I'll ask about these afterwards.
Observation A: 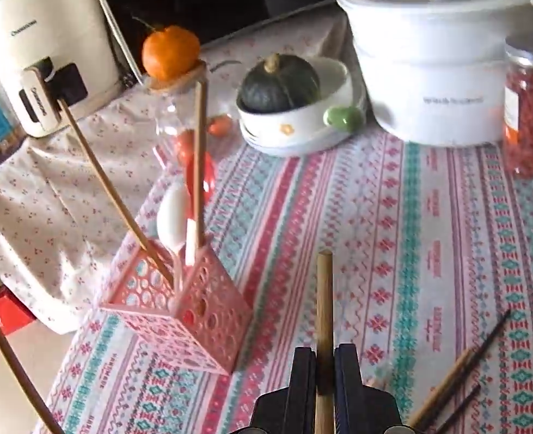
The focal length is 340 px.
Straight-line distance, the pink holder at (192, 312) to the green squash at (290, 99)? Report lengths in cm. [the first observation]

Approximately 30 cm.

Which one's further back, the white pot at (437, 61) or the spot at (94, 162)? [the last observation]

The white pot at (437, 61).

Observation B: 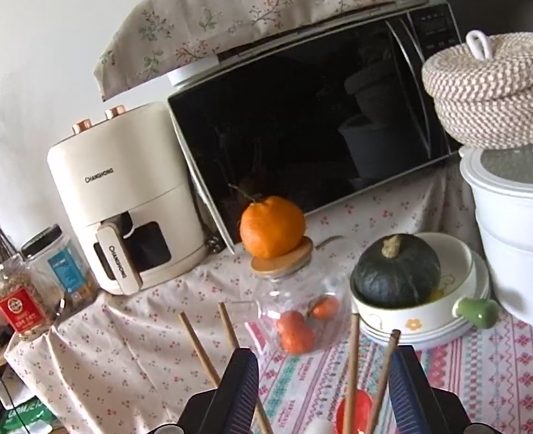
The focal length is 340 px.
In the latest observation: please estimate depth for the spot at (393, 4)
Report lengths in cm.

Approximately 52 cm.

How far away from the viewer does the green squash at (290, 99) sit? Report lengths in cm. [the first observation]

Approximately 48 cm.

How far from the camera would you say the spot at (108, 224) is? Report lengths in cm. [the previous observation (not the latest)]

Approximately 81 cm.

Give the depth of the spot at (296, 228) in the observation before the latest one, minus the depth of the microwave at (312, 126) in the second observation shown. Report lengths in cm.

-15 cm.

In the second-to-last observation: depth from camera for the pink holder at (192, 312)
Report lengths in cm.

Approximately 28 cm.

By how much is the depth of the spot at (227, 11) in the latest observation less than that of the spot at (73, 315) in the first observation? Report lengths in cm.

28 cm.

